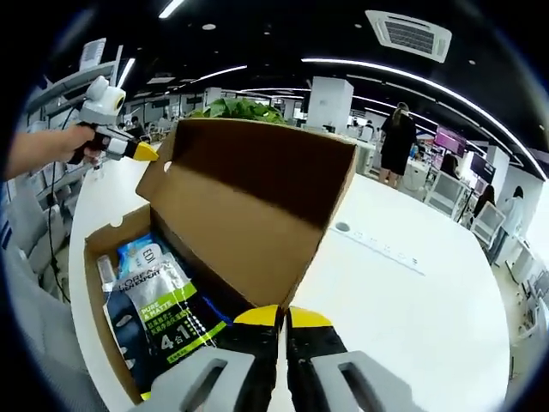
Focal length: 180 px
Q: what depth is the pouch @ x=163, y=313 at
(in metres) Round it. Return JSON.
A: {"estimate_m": 0.14}
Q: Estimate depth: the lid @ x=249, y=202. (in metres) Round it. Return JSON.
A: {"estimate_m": 0.19}
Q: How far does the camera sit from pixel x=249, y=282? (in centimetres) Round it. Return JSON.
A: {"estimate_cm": 16}
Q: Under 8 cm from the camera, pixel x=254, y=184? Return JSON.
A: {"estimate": false}
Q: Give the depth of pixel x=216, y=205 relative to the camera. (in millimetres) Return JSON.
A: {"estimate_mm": 208}
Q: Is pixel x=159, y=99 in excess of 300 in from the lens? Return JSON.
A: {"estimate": false}
